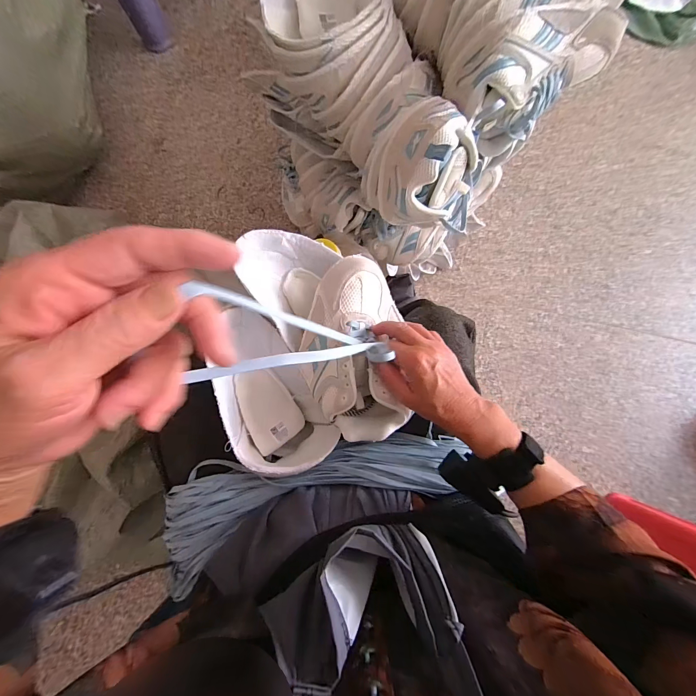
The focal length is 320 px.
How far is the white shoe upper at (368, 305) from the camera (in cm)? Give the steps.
Endpoints: (342, 257), (362, 441)
Actual size ≈ 23.7 cm
Size in the image = √((362 − 342)² + (441 − 257)²) = 185 px
Depth = focal length × actual size / size in the image = 320 × 23.7 / 185 = 41.0 cm
